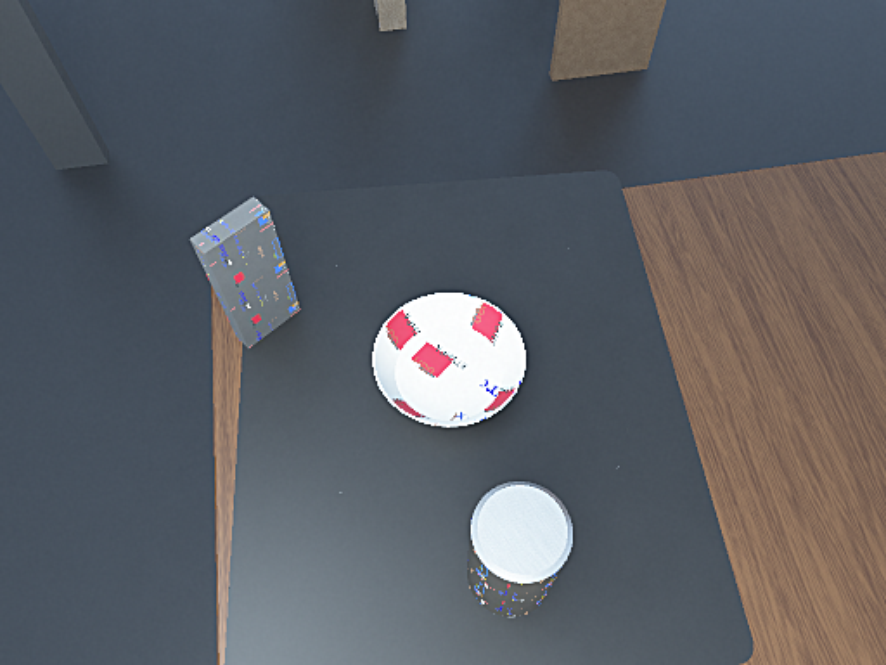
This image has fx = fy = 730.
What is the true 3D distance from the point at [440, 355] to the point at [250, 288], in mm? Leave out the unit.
179
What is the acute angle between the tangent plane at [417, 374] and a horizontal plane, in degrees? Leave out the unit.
0
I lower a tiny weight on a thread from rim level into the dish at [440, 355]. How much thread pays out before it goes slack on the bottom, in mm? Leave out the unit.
28
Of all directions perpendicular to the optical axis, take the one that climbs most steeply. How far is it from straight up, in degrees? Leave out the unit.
59
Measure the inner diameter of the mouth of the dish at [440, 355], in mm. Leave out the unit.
130
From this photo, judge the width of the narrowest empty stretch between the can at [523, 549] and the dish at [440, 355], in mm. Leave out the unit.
84
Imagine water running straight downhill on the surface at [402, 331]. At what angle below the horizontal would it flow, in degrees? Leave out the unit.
58
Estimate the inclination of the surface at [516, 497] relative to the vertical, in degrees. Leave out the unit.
90
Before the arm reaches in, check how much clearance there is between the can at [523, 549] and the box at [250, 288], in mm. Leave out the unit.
275
